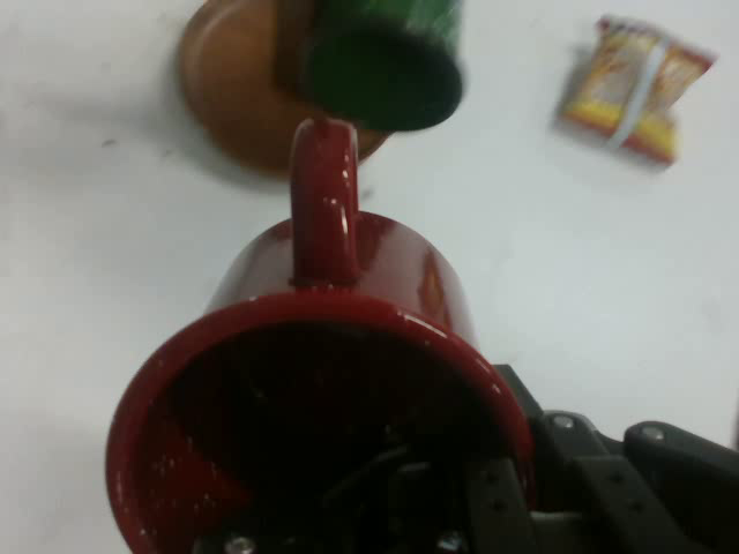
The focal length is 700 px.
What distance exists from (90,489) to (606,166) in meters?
0.373

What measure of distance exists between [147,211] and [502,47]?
25.9cm

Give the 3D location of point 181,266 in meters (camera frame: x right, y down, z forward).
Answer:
(-0.112, -0.006, 0.416)

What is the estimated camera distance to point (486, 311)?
43.1 cm

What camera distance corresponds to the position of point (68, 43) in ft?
1.444

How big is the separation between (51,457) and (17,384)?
0.146 ft

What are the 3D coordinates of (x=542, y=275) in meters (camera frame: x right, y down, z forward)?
(0.109, -0.001, 0.442)

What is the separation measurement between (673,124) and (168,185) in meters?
0.332

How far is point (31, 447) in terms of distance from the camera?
0.384 meters

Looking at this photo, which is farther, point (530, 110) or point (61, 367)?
point (530, 110)

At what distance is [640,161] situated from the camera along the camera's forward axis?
0.473 metres

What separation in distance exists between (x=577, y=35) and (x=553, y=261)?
16.7 cm

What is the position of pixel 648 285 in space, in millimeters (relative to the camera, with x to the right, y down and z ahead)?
(177, 6, 449)

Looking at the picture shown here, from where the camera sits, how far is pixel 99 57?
0.441 m

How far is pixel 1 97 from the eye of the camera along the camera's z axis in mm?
426

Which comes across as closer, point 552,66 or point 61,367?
point 61,367

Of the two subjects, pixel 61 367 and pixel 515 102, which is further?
pixel 515 102

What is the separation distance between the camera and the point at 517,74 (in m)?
0.476

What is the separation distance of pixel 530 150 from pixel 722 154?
0.135m

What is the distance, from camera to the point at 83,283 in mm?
406

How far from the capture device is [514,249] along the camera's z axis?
445 millimetres
